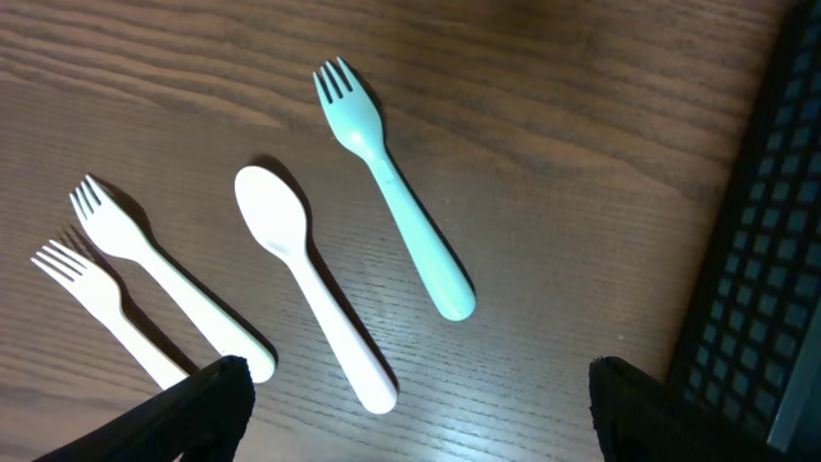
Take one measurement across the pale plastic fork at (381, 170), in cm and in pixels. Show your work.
True span ≈ 15.9 cm
Edges: (325, 65), (460, 318)
Apparent span = √((460 - 325)² + (318 - 65)²) = 287 px
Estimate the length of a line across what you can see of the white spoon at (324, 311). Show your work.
True span ≈ 15.9 cm
Edges: (250, 166), (376, 413)
Apparent span = √((376 - 250)² + (413 - 166)²) = 277 px
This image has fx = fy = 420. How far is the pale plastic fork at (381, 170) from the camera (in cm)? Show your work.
Depth = focal length · true span / apparent span = 420 · 15.9 / 287 = 23.3 cm
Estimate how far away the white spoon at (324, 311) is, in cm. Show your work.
Depth = focal length · true span / apparent span = 420 · 15.9 / 277 = 24.1 cm
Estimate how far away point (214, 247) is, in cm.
24.4
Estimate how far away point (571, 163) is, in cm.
22.7
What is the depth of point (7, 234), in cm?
25.0
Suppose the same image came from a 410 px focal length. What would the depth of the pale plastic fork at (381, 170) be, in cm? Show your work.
Depth = focal length · true span / apparent span = 410 · 15.9 / 287 = 22.7 cm
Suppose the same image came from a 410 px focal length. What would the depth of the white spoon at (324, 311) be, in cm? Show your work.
Depth = focal length · true span / apparent span = 410 · 15.9 / 277 = 23.5 cm
